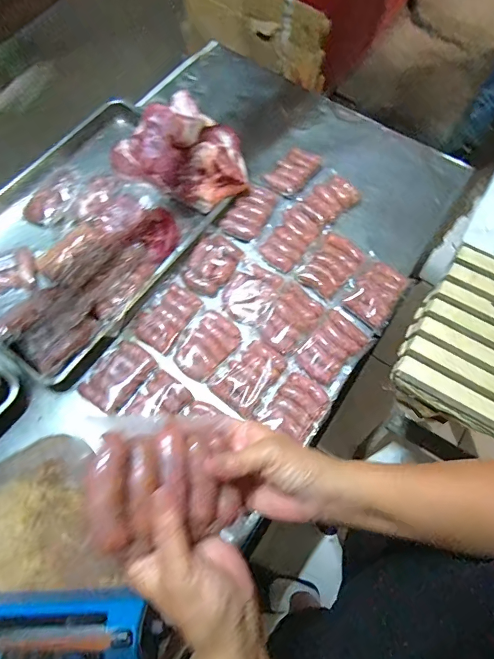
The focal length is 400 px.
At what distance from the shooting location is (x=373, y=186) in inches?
35.91

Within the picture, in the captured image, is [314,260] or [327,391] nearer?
[327,391]

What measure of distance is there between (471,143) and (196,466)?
5.816ft

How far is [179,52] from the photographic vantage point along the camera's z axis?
1.801 m

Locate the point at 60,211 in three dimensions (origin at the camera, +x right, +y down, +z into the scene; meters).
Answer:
(-0.375, -0.238, 0.804)

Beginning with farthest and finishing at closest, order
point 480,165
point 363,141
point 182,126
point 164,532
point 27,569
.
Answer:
point 480,165 > point 363,141 > point 182,126 > point 27,569 > point 164,532

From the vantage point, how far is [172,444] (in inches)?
12.91

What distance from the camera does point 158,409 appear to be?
2.230ft

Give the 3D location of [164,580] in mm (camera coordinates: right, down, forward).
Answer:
(-59, 178, 283)

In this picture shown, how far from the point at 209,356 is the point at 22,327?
0.329 meters

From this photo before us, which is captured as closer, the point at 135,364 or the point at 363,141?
the point at 135,364

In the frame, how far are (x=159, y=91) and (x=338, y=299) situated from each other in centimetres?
69.3

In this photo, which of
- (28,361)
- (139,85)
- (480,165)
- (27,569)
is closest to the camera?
(27,569)

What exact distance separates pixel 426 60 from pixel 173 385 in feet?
6.978

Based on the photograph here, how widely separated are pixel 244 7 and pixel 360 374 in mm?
1501

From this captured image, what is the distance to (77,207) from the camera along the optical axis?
0.818 metres

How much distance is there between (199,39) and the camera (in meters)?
1.752

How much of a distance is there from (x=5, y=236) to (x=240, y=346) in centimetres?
53.9

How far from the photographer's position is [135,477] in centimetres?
29.8

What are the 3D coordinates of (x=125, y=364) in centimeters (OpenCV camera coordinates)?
(-21.8, 6.3, 71.7)

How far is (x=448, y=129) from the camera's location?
5.803 feet

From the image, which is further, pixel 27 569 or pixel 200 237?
pixel 200 237

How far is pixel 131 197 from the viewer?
2.783 ft
